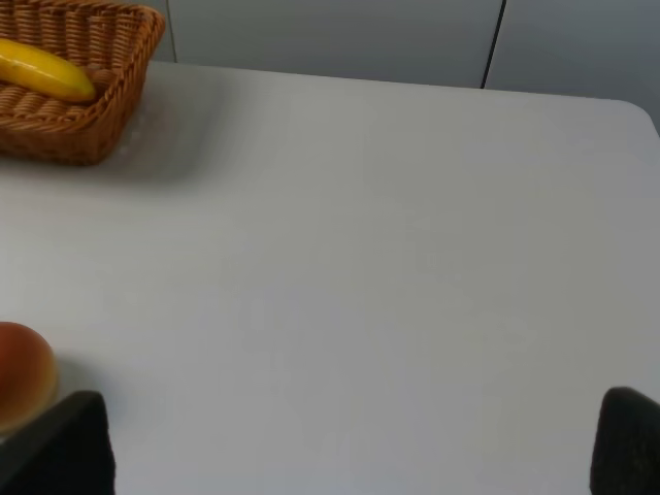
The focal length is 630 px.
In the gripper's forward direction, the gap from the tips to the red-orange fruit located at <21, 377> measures 200 mm.
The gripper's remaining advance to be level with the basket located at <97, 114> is 395 mm.
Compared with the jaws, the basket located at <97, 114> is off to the left.
